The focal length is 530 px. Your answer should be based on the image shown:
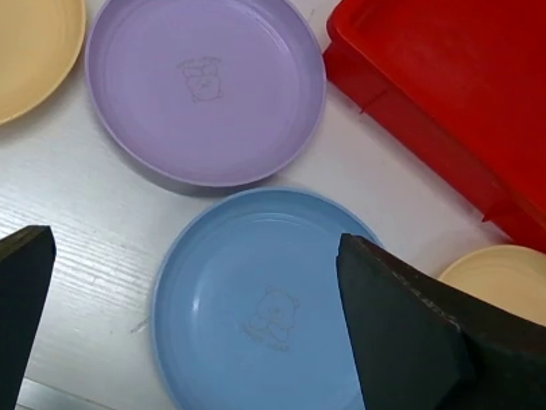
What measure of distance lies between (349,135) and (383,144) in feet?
0.107

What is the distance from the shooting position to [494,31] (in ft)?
1.812

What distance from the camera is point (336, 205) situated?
16.86 inches

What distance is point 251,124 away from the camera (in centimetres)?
44.5

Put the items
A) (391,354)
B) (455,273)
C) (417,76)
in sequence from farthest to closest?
(417,76) → (455,273) → (391,354)

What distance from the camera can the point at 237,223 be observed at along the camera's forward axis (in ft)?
1.363

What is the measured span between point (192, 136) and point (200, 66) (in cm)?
6.4

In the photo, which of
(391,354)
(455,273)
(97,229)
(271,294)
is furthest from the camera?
(455,273)

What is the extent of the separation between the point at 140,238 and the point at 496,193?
0.955ft

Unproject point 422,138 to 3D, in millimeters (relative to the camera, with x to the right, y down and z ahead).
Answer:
(124, -56, 459)

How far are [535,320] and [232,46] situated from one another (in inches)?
13.90

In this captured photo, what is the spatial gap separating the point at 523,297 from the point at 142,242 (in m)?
0.331

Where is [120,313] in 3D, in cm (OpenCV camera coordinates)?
(-11.2, 7.9, 38.1)

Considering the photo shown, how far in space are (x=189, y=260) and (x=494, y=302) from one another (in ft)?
0.871

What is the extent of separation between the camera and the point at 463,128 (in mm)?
417

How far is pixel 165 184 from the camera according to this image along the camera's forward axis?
0.412m

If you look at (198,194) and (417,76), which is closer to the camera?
(198,194)

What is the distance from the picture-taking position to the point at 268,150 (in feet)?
1.460

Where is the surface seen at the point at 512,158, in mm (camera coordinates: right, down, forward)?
(223, -44, 520)

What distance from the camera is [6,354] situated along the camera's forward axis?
4.54 inches

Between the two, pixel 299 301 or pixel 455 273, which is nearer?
pixel 299 301

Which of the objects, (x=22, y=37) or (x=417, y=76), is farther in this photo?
(x=417, y=76)

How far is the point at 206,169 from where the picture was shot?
42.5 cm
